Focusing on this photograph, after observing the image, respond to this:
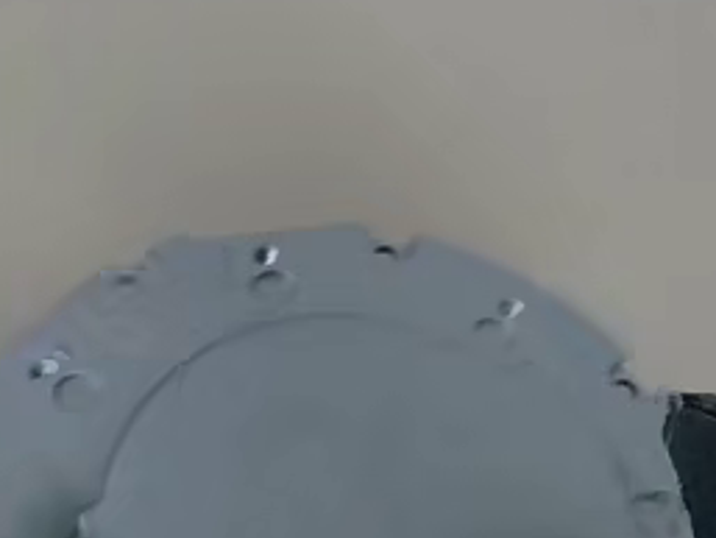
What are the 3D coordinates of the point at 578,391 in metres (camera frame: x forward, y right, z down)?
(0.117, 0.022, 0.013)

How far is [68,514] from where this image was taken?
0.339 feet

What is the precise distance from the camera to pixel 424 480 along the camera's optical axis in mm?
106

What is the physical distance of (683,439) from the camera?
9.9 cm

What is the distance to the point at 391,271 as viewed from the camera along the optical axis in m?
0.127

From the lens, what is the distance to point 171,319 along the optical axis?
4.59 inches

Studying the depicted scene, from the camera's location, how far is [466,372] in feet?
0.378

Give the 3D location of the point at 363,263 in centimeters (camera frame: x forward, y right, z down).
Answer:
(12.7, 0.0, 0.0)

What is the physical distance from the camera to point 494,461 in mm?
109

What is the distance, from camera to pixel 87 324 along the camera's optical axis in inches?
4.58

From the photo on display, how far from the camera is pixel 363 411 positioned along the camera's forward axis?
0.110m

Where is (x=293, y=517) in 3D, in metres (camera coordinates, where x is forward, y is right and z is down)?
(0.102, -0.006, 0.023)
